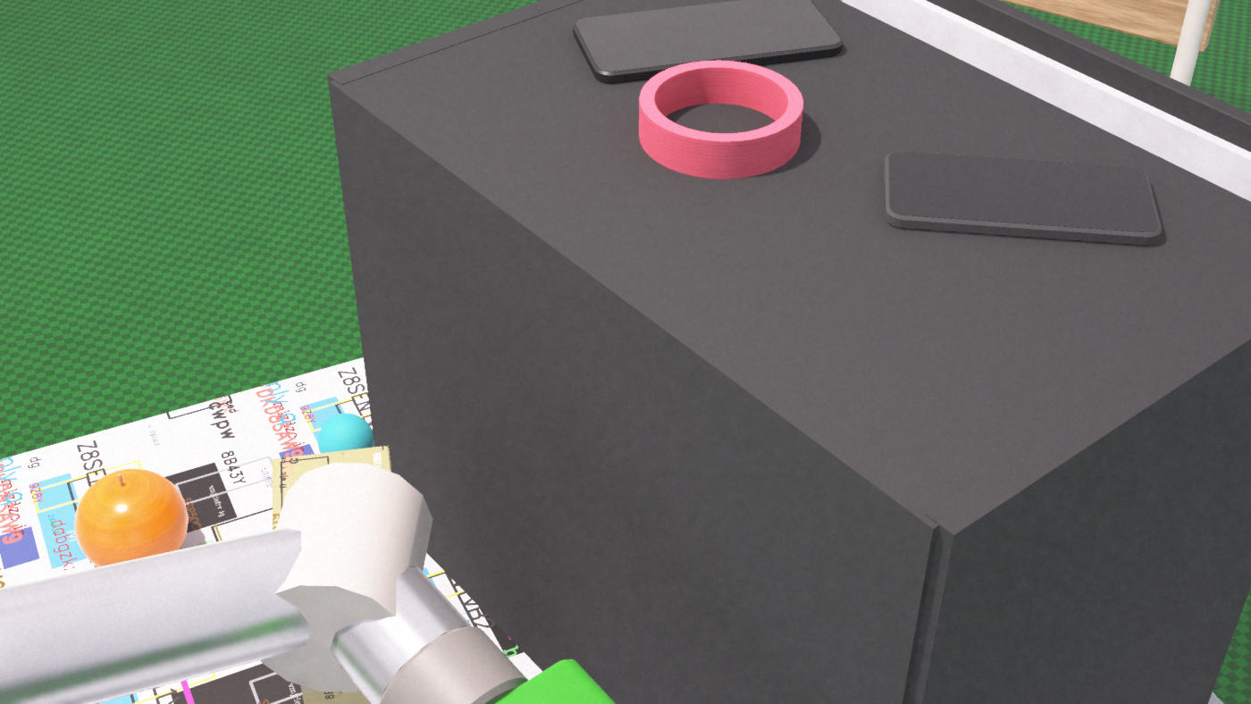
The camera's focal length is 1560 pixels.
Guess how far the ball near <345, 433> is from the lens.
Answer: 118.2 cm.
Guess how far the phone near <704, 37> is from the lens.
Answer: 98.1 cm.
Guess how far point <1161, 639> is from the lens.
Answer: 89.7 cm.
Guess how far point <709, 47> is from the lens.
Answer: 96.9 cm.
